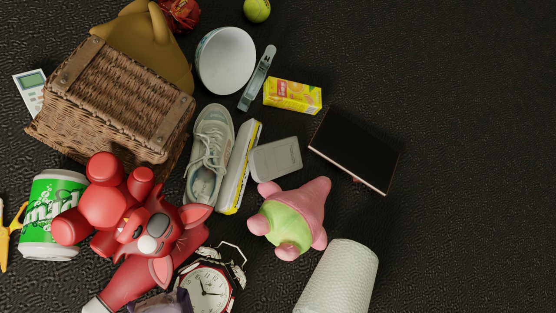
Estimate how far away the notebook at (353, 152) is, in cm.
93.7
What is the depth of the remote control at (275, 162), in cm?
83.5
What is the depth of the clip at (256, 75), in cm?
90.6
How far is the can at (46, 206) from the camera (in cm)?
65.9
